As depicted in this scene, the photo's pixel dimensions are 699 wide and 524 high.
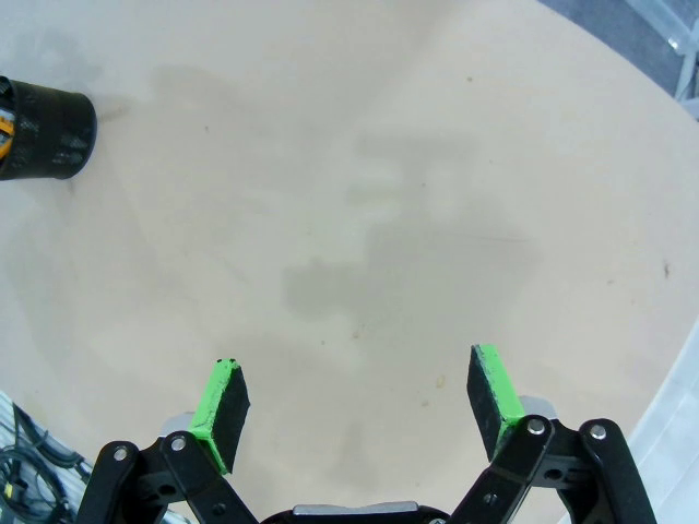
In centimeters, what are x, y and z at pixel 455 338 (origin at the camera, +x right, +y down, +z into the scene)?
(8.0, 5.2, 29.2)

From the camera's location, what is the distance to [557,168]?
263 millimetres

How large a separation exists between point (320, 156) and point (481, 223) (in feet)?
0.41

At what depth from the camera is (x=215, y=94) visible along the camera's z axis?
26.7 centimetres

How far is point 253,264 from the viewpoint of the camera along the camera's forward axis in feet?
0.95

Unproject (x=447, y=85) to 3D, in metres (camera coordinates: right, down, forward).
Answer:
(0.069, -0.132, 0.257)

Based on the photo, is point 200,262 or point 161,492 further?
point 200,262

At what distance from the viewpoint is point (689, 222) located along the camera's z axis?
0.26 m

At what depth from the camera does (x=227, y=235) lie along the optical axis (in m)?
0.29

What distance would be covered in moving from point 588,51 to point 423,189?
18.4 cm

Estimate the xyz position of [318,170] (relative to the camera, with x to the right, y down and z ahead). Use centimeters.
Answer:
(-2.3, -7.1, 27.4)

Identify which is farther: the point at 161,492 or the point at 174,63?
the point at 174,63

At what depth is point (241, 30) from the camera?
0.26 metres

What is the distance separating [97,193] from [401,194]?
253 millimetres

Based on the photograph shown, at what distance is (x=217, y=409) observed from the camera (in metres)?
0.11

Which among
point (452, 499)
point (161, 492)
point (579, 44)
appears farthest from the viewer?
point (452, 499)

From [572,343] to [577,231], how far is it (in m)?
0.09

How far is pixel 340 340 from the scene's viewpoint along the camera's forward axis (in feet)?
0.98

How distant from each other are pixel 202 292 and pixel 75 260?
0.14 metres

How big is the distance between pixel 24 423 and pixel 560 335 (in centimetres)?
82.0

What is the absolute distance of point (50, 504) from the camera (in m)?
0.53

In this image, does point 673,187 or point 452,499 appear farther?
point 452,499

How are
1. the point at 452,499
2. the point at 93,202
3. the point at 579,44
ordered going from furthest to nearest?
the point at 452,499
the point at 93,202
the point at 579,44
